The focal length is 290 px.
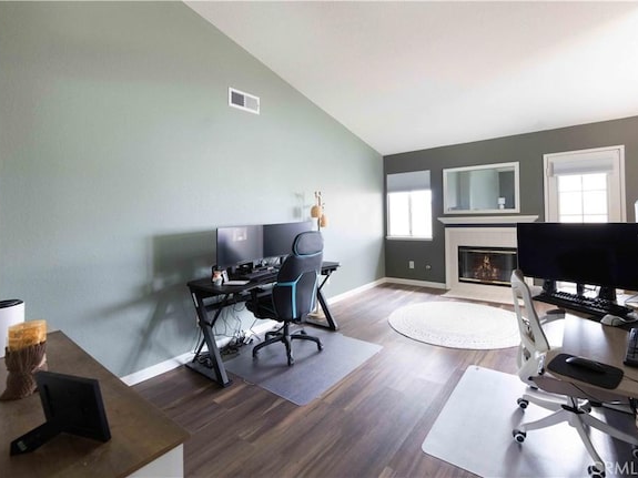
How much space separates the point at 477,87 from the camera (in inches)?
138

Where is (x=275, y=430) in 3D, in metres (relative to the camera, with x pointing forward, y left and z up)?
(1.86, 0.27, -1.22)

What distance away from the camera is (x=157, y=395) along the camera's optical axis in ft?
7.54

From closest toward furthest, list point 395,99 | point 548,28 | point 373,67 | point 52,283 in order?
point 52,283
point 548,28
point 373,67
point 395,99

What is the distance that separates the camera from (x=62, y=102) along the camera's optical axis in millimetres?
2104

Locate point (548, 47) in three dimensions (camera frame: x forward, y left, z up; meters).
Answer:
(2.74, -2.19, 1.83)

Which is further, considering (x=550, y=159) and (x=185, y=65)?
(x=550, y=159)

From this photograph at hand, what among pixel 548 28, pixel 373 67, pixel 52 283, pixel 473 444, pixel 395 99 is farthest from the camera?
pixel 395 99

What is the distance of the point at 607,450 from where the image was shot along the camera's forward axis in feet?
5.25

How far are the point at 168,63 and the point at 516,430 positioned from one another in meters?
3.82

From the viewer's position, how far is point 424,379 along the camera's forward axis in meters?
2.40

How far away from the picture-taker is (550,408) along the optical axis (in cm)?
179

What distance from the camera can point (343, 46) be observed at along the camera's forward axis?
10.1 feet

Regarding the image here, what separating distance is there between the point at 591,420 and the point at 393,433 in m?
1.08

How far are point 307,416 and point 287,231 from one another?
204 cm

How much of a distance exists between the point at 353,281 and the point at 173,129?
3527mm

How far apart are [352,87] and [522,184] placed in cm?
310

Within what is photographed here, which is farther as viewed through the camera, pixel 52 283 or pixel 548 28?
pixel 548 28

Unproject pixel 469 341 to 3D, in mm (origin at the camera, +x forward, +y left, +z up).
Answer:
(3084, -1612, -1087)

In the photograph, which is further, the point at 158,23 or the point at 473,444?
the point at 158,23

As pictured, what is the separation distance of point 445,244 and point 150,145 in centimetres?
472

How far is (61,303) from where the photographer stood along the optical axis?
2.11m

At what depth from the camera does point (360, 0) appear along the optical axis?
250cm
